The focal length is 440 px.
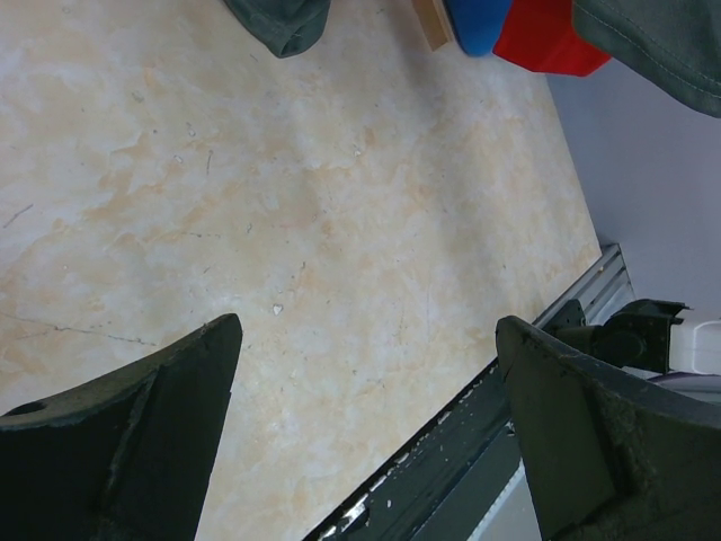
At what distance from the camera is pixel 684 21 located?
20.7 centimetres

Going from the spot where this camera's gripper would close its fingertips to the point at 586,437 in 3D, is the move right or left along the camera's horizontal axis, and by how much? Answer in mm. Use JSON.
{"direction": "right", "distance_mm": 44}

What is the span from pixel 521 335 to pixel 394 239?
30.8 cm

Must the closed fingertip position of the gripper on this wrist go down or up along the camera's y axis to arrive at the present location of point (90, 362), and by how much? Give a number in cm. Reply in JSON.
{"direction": "down", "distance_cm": 3.5}

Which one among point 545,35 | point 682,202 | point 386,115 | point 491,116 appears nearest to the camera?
point 545,35

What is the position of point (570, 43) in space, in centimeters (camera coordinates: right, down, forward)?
(13.5, -15.0, 28.7)

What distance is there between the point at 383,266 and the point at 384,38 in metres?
0.25

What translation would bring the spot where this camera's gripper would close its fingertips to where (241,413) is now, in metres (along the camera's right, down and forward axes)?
(-0.090, 0.082, 0.163)

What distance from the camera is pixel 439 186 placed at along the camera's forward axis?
488 mm

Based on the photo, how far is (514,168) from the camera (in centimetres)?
59.5

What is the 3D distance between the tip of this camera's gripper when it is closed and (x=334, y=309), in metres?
0.23

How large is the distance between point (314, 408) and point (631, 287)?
692mm

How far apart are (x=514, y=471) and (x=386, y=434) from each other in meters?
0.20

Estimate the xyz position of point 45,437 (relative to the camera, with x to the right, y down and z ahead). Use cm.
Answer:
(-4.5, 2.4, 6.1)

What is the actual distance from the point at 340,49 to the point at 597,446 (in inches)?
16.72

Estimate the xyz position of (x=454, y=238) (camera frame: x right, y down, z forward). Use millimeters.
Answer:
(98, -37, 491)

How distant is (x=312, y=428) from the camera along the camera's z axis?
346mm

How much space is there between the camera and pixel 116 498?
3.09 inches

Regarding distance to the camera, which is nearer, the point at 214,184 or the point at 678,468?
the point at 678,468

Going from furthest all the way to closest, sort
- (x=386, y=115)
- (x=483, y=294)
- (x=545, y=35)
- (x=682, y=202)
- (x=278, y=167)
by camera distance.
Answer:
(x=682, y=202) > (x=483, y=294) > (x=386, y=115) > (x=278, y=167) > (x=545, y=35)

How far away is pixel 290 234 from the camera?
0.36 m

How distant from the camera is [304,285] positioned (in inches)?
14.16

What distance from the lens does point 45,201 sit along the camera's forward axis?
255 millimetres

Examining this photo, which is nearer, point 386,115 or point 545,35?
point 545,35

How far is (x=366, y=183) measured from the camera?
419 mm

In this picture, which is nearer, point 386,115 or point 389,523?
point 389,523

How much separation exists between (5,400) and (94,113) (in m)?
0.18
